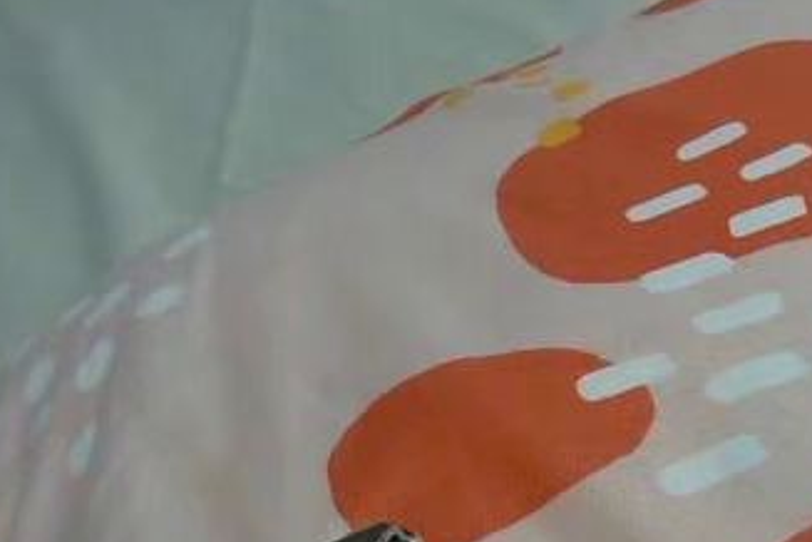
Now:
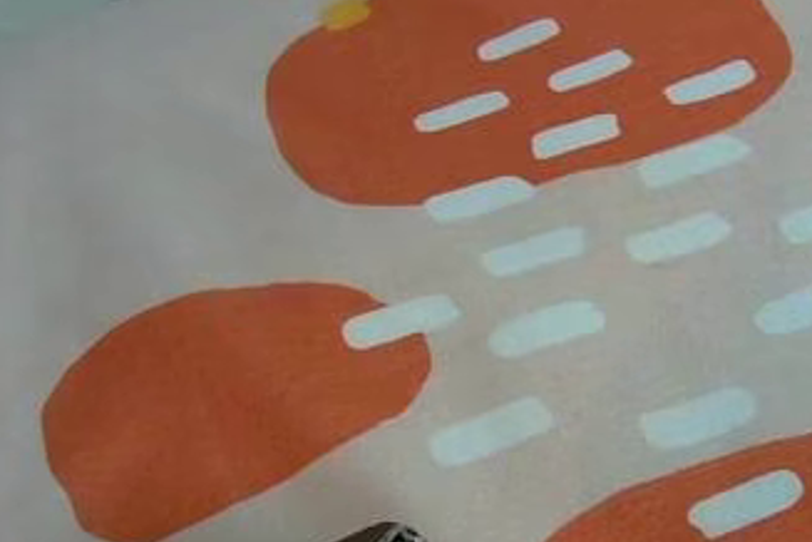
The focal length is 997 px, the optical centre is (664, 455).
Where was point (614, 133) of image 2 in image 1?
[802, 211]
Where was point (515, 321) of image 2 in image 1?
[726, 372]
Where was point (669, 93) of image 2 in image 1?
out of view
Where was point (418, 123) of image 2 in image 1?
[629, 215]
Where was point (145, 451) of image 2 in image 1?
[413, 493]
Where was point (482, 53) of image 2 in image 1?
[681, 154]
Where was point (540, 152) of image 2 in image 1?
[737, 232]
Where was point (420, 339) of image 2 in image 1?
[644, 390]
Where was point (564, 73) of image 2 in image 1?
[754, 165]
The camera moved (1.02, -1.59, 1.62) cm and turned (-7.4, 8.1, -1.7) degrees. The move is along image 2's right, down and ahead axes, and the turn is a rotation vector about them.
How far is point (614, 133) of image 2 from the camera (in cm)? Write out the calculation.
In image 1: (802, 211)
Lens distortion: small
Corrected for the turn = (802, 211) rotated by (7.4, -8.1, 1.7) degrees = (672, 75)
Parallax in x = 672 - 614 = 58 px
Pixels from centre = 672 - 664 = 8 px
Depth = (focal length * move right - pixels from centre * move ahead) / parallax = (997 * 1.02 - 8 * 1.62) / 58 = (1016.94 - 12.96) / 58 = 1003.98 / 58 = 17.3 cm
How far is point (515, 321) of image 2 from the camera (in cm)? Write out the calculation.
In image 1: (726, 372)
Lens distortion: small
Corrected for the turn = (726, 372) rotated by (7.4, -8.1, 1.7) degrees = (589, 240)
Parallax in y = 240 - 321 = -81 px
Pixels from centre = 240 - 455 = -215 px
Depth = (focal length * move down - pixels from centre * move ahead) / parallax = (997 * (-1.59) - (-215) * 1.62) / (-81) = (-1585.23 - (-348.3)) / (-81) = -1236.93 / (-81) = 15.3 cm
